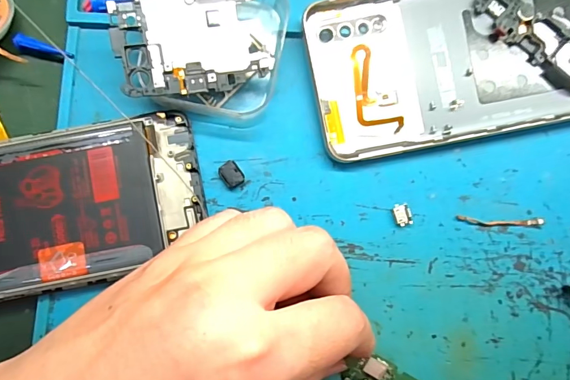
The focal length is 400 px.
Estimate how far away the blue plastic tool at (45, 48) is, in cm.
19.3
